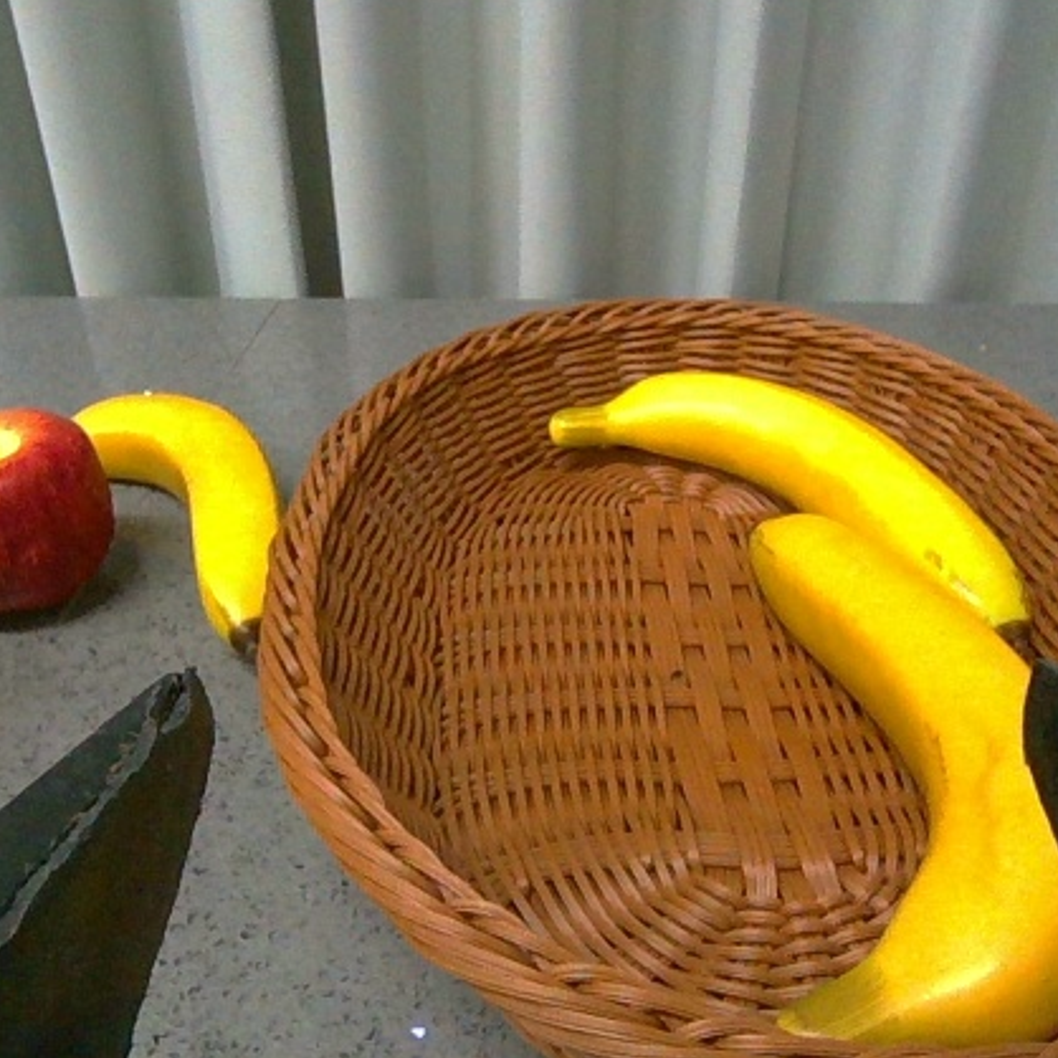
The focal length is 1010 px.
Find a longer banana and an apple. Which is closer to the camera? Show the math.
Longer banana: at (783, 439), depth ≈ 38.3 cm
Apple: at (1, 492), depth ≈ 33.4 cm
Comparison: 33.4 < 38.3
Answer: apple
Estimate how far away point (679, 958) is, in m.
0.23
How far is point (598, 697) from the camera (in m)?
0.31
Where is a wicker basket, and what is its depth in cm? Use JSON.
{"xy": [550, 730], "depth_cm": 29.7}
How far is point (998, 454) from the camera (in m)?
0.35
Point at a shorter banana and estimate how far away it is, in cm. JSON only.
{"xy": [186, 446], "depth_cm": 40.2}
